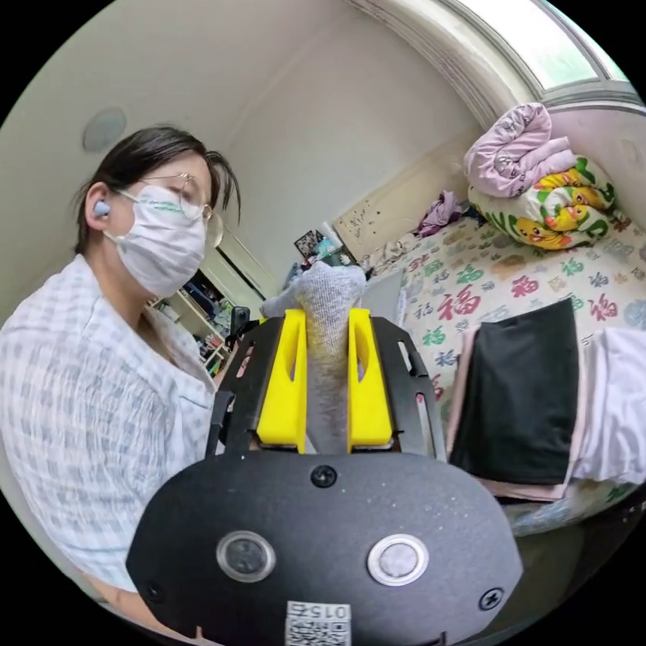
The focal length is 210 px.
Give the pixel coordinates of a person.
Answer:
(108, 368)

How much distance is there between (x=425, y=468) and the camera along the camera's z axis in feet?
0.153

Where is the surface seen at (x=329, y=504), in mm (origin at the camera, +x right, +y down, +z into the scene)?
(1, 45, 41)

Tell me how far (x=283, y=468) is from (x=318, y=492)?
11mm

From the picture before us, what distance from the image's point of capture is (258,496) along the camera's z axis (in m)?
0.042

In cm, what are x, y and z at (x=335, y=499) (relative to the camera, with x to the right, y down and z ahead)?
(0.3, 4.4, 4.2)

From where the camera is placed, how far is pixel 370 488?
44 mm

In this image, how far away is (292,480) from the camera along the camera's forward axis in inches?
1.81

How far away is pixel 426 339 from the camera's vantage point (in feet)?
3.607

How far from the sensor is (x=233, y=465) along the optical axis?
0.160 feet

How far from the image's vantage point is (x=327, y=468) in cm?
4.9

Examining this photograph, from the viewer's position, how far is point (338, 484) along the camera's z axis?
1.77 inches
